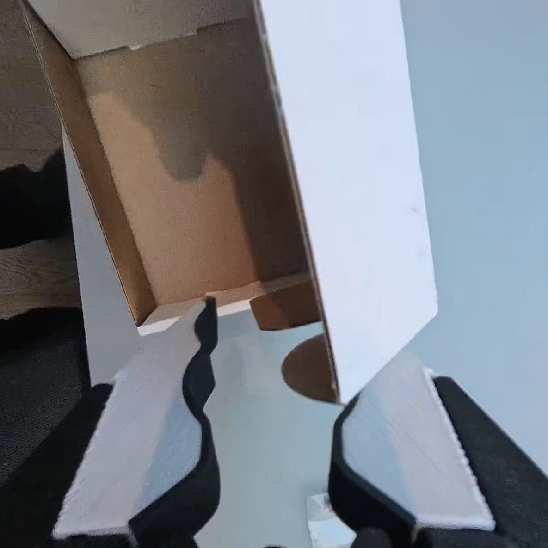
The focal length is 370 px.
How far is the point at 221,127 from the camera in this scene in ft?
0.777

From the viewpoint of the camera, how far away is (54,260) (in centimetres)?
93.3

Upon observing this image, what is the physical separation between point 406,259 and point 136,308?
0.529 ft

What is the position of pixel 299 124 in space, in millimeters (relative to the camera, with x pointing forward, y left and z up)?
(71, -4, 25)

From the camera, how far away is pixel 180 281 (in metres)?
0.240

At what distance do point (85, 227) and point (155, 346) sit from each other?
0.157 m

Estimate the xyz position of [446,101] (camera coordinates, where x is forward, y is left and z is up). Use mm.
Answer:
(254, -107, 103)

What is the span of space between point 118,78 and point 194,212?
0.260 ft

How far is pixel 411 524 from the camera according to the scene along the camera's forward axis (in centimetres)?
5.6

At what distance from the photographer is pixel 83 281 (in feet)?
0.764

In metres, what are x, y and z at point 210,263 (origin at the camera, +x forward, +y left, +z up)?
(0.241, 0.041, 0.004)

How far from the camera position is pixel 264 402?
0.824 ft

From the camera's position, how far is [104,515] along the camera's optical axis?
0.057 meters

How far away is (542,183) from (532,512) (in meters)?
0.266

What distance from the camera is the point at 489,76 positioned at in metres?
0.256

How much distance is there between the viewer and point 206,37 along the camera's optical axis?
0.232 m
